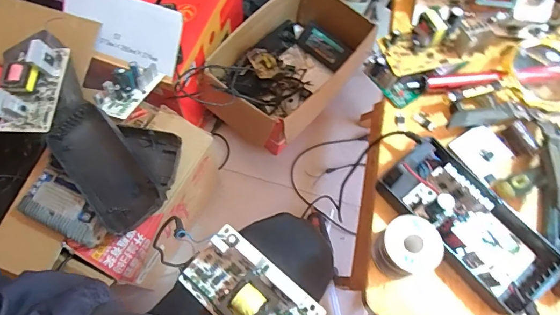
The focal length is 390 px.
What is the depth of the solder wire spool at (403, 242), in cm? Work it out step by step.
Edges: (372, 247), (443, 247)
Physical size ≈ 7.2 cm
Size in pixels = 443 - 372 = 71 px
Distance = focal length × physical size / size in pixels = 390 × 7.2 / 71 = 39.5 cm
